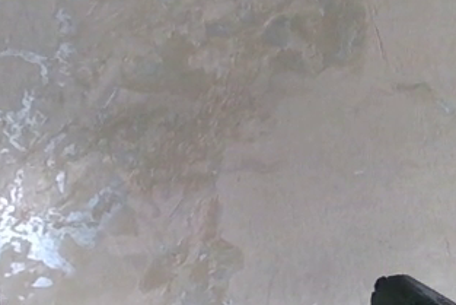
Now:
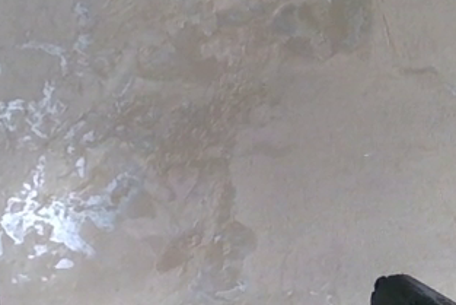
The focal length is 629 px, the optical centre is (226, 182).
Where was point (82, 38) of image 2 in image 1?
[64, 46]
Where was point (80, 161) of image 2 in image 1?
[61, 175]
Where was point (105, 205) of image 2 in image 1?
[86, 221]
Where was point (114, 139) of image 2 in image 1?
[96, 153]
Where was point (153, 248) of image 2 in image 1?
[136, 267]
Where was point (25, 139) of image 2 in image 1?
[2, 151]
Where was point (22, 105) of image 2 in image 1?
[0, 116]
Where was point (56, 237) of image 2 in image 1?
[34, 254]
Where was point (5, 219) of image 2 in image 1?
out of view
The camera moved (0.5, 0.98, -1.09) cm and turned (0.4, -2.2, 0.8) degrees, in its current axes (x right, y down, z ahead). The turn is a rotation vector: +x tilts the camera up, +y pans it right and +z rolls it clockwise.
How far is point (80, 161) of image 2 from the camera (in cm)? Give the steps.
Same point in image 1: (61, 175)
Lens distortion: small
Without the rotation = (61, 175) rotated by (-0.4, 2.2, -0.8) degrees = (87, 182)
Shift in y = 182 − 161 = 21 px
Pixels from centre = 182 − 182 = 0 px
Depth = (focal length × move down − pixels from centre × move ahead) / shift = (629 × 0.98 − 0 × (-1.09)) / 21 = (616.42 − 0) / 21 = 616.42 / 21 = 29.4 cm
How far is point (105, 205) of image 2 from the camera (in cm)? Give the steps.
Same point in image 1: (86, 221)
Lens distortion: small
Without the rotation = (86, 221) rotated by (-0.4, 2.2, -0.8) degrees = (112, 227)
Shift in y = 227 − 205 = 22 px
Pixels from centre = 227 − 182 = 45 px
Depth = (focal length × move down − pixels from centre × move ahead) / shift = (629 × 0.98 − 45 × (-1.09)) / 22 = (616.42 − (-49.05)) / 22 = 665.47 / 22 = 30.2 cm
